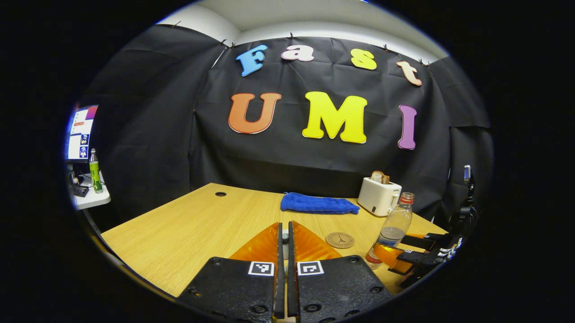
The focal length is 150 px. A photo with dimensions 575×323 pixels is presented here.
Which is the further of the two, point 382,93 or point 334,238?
point 382,93

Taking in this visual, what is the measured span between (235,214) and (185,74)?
3.248 ft

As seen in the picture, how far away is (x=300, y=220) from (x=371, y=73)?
104.5cm

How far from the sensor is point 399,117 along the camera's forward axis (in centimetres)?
59.5

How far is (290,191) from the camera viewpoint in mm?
737

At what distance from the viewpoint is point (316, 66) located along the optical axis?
688mm

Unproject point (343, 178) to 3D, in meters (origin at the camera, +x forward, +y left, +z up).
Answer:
(0.686, -0.294, -0.080)

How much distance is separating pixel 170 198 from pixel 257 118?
0.76 m

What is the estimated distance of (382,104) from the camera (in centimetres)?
62.0

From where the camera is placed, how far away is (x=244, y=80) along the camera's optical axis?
757 mm

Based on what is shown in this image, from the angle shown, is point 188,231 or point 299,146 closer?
point 188,231

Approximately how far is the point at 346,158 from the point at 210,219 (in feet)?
2.17

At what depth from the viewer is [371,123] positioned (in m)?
0.64

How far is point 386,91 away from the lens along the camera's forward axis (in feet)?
2.00

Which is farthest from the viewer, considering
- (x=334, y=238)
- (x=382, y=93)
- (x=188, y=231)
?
(x=382, y=93)

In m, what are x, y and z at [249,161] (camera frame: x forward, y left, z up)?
(0.745, 0.193, 0.017)

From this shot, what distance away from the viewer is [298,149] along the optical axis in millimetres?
711

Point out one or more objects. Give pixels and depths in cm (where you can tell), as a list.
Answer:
- white teapot lid [285,234]
- round coaster [340,240]: 34.1 cm
- green bottle [94,165]
